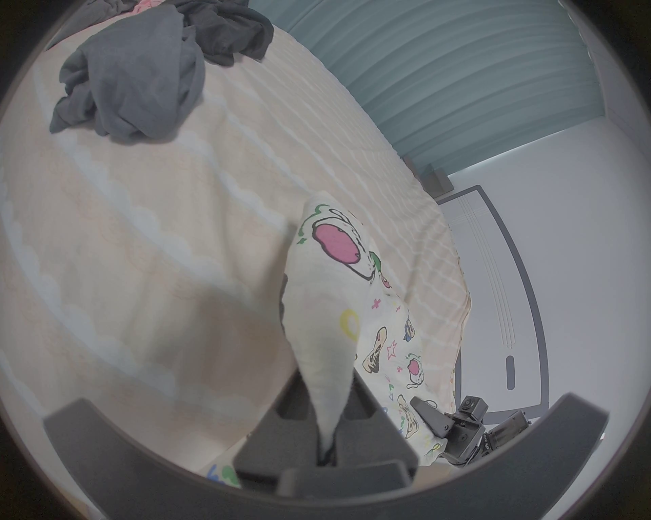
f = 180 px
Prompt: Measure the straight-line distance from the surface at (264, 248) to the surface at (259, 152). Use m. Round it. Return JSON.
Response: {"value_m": 0.12}

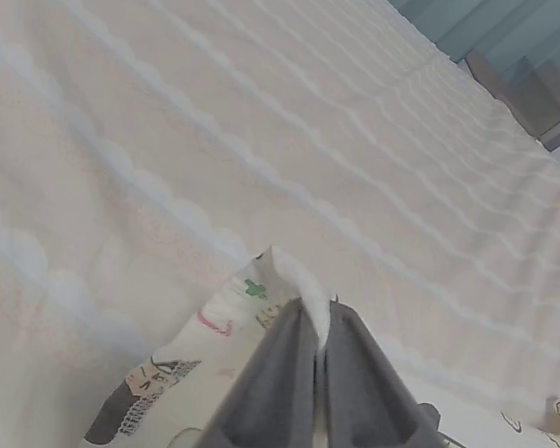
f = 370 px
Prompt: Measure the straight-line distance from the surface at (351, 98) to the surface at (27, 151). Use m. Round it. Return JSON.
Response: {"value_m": 0.35}

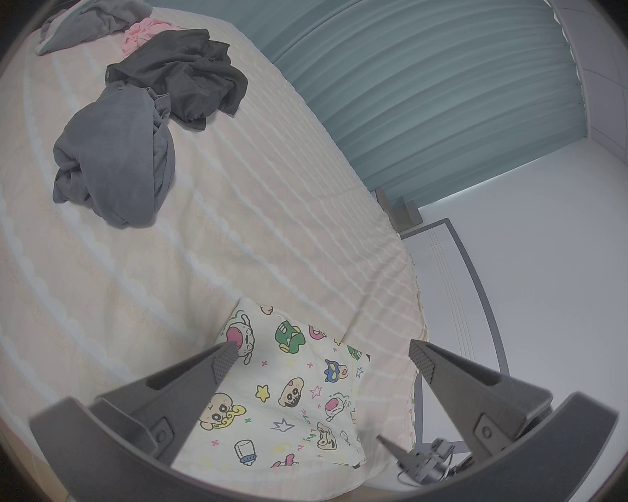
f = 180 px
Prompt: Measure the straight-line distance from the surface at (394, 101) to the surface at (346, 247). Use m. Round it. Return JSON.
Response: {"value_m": 1.21}

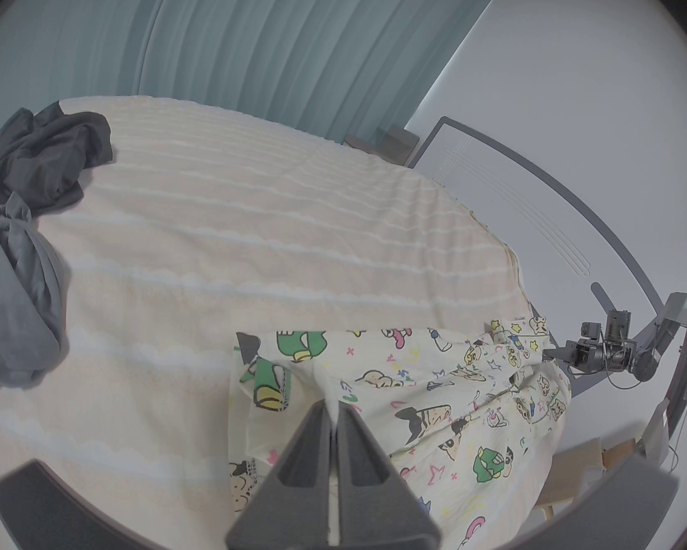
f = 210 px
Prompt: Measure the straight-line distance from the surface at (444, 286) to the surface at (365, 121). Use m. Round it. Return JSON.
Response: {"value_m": 1.47}

